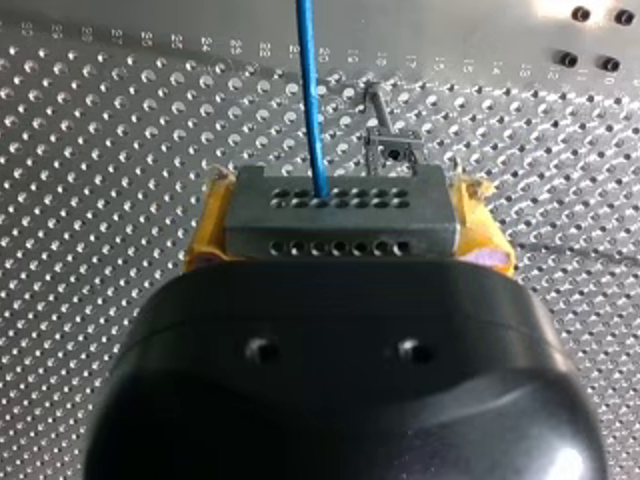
point column 123, row 283 vs point column 233, row 101 nearer camera: point column 233, row 101
depth to point column 627, row 353 (cm): 53.7
est. distance point column 569, row 335 to point column 627, row 353 (cm): 6.0
point column 441, row 37-to-point column 157, row 233 depth gap (cm): 7.3
point column 569, row 335 camera depth (cm): 52.6
